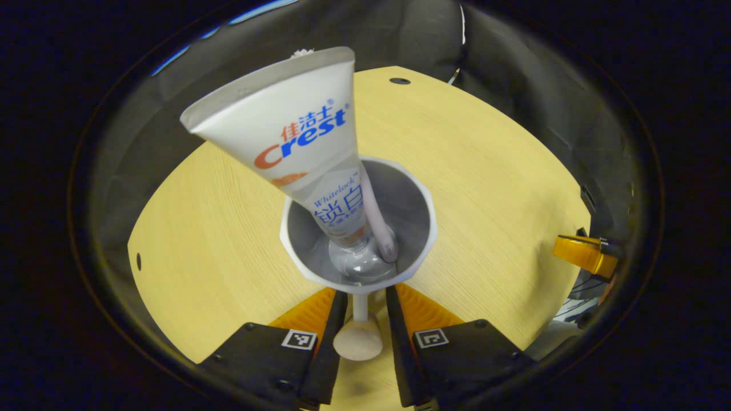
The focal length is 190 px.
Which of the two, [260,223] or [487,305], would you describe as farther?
[260,223]

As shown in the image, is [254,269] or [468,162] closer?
[254,269]

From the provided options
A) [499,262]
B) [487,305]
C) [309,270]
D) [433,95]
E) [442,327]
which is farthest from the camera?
[433,95]

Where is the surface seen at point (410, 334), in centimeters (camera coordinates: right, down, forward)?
(2.2, 7.1, 6.6)

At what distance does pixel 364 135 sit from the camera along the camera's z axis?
284 millimetres

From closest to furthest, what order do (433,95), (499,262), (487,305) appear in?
(487,305) → (499,262) → (433,95)

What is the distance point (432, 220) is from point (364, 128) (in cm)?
26.1

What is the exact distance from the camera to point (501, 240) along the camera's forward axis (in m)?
0.20

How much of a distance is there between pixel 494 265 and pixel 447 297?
8.2 centimetres

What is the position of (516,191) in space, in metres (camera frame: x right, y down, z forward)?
(0.261, -0.031, 0.232)

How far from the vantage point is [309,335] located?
2.37 inches

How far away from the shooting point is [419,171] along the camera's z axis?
250 millimetres

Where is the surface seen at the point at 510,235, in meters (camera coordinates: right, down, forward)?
(0.210, 0.046, 0.199)

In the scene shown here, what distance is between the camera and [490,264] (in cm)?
18.6

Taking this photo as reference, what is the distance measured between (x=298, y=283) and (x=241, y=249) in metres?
0.10

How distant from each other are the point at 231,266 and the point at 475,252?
33.6cm

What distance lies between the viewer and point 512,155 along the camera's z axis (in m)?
0.27

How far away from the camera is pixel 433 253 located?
199mm

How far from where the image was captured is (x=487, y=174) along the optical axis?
0.25m

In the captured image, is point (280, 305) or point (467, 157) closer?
point (280, 305)

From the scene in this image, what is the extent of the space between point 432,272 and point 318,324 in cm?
15.6

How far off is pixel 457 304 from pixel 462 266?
55mm

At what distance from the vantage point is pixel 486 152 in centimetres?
27.1
